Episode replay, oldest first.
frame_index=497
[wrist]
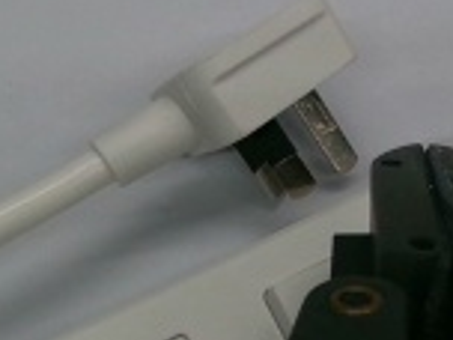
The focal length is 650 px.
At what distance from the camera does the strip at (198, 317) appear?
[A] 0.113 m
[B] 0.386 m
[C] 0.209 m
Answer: [A]
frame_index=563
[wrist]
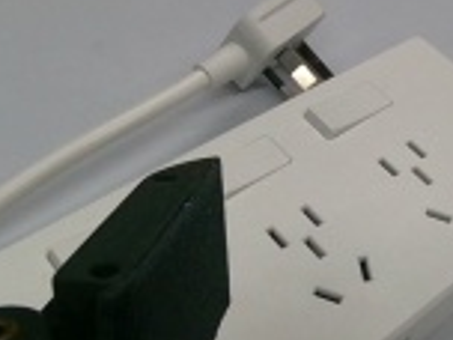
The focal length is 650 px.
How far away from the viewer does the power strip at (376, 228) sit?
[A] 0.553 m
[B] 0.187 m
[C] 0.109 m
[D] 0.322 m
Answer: [B]
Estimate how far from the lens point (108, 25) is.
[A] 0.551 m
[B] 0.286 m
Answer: [B]
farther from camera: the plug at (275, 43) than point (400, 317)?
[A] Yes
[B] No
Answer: [A]
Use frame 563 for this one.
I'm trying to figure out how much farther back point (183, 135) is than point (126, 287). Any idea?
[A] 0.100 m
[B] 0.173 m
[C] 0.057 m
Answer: [B]
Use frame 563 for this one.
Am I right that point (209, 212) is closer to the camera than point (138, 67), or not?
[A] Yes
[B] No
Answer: [A]
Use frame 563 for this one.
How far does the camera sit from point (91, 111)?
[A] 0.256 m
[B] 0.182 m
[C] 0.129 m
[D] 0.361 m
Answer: [A]
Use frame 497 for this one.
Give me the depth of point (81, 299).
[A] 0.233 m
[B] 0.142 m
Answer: [B]
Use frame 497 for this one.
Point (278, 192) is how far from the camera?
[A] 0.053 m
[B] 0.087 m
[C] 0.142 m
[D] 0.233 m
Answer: [C]
